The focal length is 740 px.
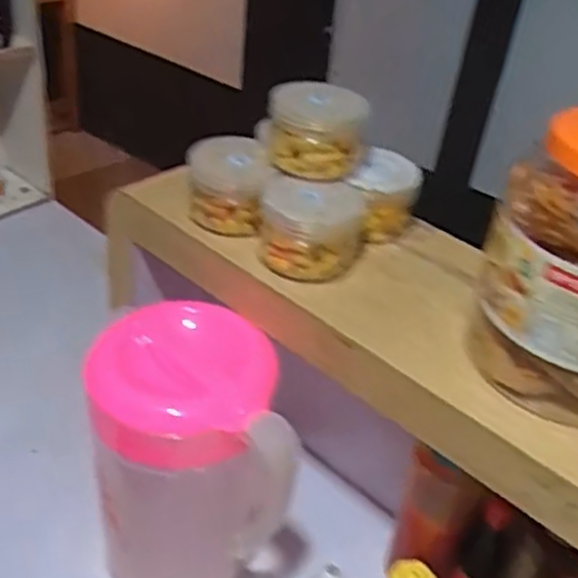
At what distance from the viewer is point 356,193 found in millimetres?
654

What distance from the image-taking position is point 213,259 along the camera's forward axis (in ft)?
2.195

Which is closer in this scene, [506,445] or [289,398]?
[506,445]

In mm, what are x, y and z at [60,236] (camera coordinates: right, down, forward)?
(-353, -83, 1161)

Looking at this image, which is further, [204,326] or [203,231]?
[203,231]

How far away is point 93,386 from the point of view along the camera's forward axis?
577 mm

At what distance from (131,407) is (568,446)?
31.9 centimetres

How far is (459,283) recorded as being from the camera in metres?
0.636

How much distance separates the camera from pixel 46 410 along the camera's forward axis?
34.79 inches

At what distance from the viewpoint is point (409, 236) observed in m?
0.713

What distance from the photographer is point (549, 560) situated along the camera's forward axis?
2.019 feet

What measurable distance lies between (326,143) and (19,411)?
0.512m

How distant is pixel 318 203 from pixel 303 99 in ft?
0.359

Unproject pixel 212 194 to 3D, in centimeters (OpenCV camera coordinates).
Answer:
(-6.9, -8.7, 67.0)

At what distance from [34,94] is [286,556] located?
0.795 metres

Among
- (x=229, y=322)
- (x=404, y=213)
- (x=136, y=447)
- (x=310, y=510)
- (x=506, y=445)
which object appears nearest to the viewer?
(x=506, y=445)

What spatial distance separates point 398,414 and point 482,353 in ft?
0.264

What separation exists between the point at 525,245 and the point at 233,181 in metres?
0.288

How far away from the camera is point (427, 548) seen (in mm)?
704

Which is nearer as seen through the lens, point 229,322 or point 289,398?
point 229,322

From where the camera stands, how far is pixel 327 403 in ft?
2.769

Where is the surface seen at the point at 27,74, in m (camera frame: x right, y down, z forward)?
(-0.391, -0.321, 1.101)

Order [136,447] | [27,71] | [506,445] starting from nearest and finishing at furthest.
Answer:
[506,445]
[136,447]
[27,71]
